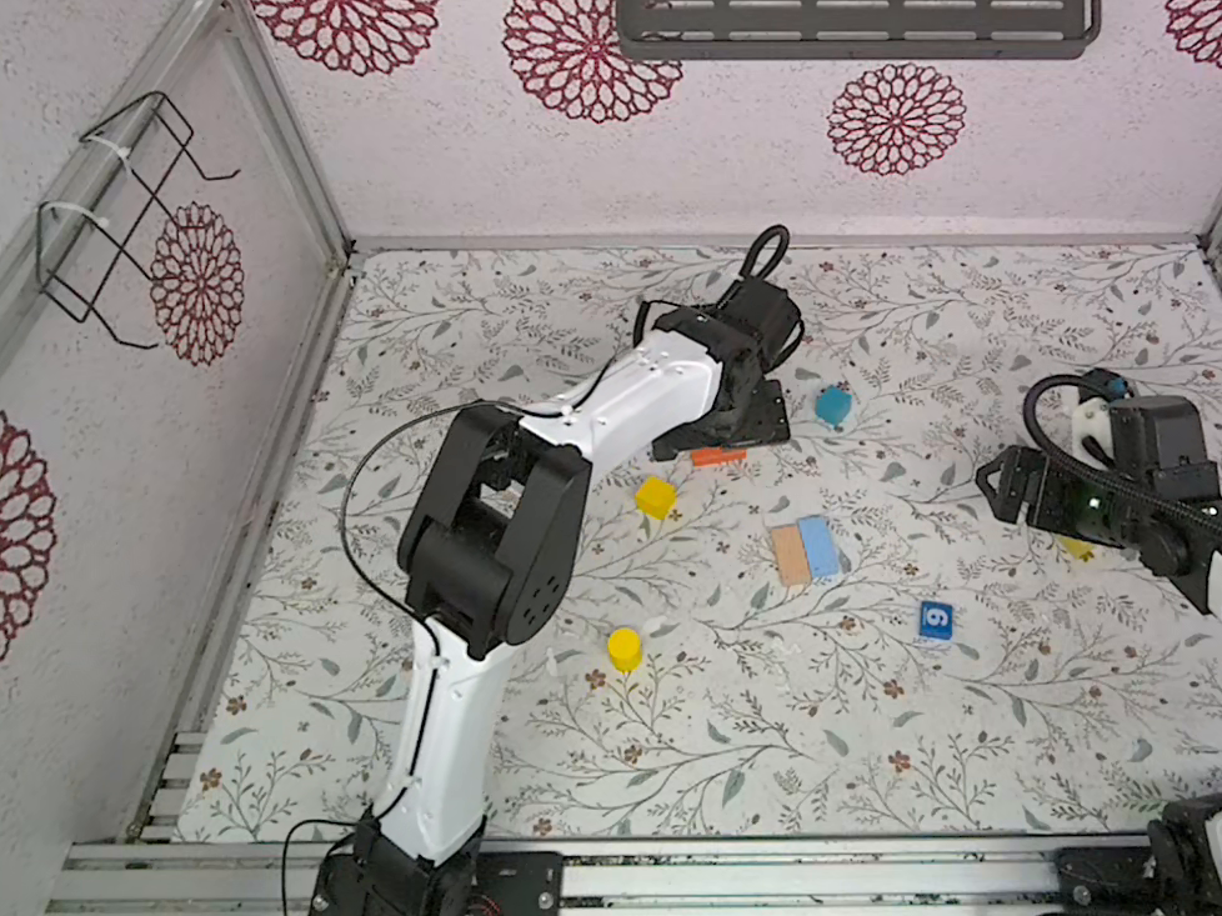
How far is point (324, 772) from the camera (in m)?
0.826
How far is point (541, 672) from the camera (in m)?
0.879
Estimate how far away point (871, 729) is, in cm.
84.6
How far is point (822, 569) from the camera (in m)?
0.937
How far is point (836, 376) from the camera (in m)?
1.102
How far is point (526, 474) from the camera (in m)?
0.588
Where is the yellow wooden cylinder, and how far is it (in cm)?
(624, 649), 86.8 cm
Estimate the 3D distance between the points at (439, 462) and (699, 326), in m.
0.241
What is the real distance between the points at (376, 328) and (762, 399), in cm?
53.9
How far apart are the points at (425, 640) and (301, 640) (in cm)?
41.5
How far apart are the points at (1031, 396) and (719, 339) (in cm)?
25.8
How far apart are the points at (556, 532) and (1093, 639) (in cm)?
60.1
